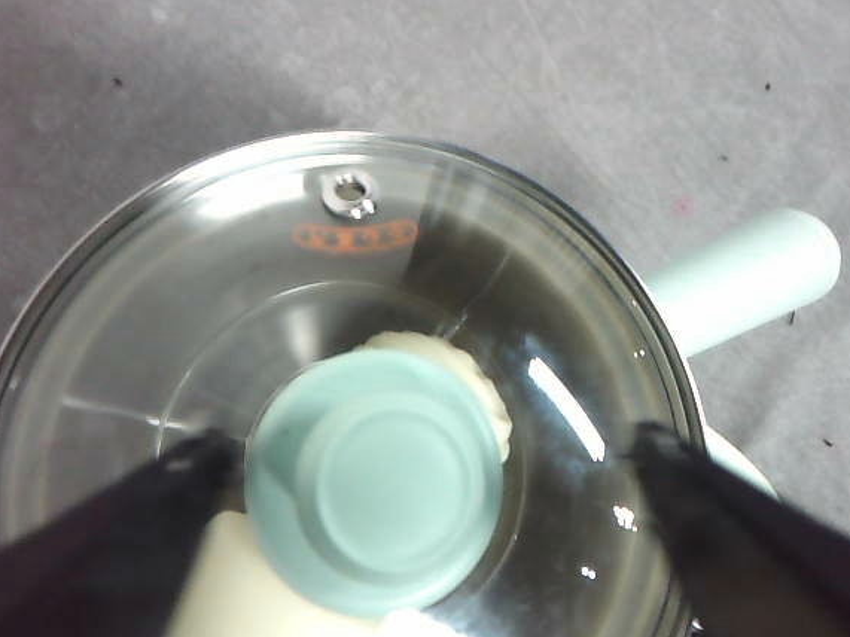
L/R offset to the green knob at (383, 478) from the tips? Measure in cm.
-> 0.8 cm to the left
